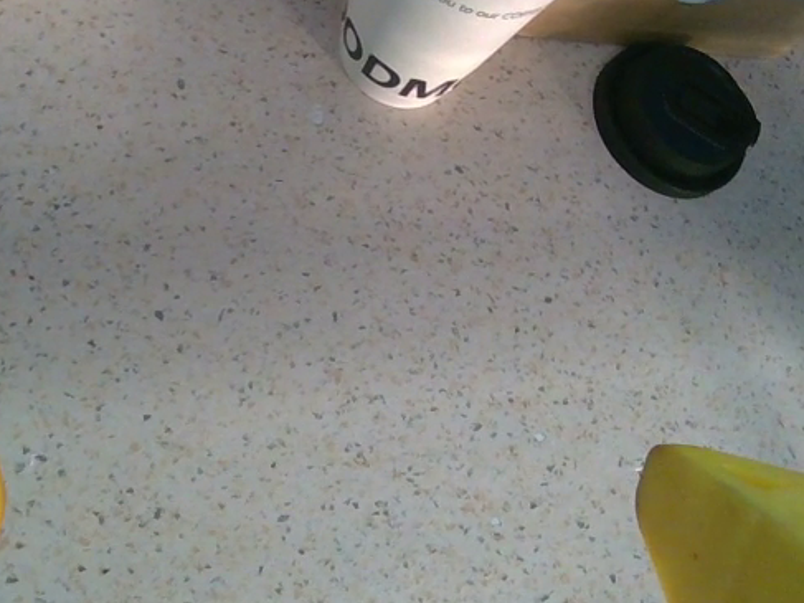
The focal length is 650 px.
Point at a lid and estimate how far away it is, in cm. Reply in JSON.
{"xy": [677, 123], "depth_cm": 32.4}
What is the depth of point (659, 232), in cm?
32.7
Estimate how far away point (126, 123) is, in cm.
27.9
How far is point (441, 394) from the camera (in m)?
0.276
